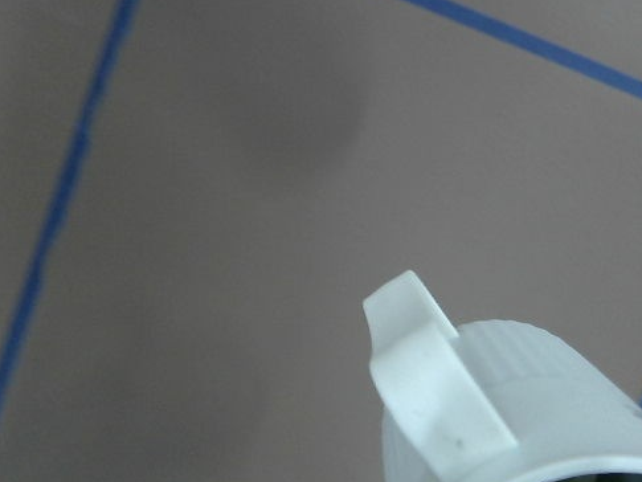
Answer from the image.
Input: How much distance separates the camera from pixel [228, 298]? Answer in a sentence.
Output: Pixel [228, 298] lies at roughly 37.5 centimeters from the camera.
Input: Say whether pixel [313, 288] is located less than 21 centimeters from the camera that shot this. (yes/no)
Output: No.
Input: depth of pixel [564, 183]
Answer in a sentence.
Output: The range from the camera to pixel [564, 183] is 37.1 centimeters.
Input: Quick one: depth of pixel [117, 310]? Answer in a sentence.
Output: Relative to the camera, pixel [117, 310] sits at a depth of 37.3 centimeters.
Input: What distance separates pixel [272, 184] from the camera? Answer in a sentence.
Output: The range from the camera to pixel [272, 184] is 36.2 centimeters.
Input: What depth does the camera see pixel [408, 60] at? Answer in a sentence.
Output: Along the camera's viewing axis, pixel [408, 60] is 35.1 centimeters out.
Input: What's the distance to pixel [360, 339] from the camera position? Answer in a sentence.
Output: Pixel [360, 339] is at a depth of 38.5 centimeters.
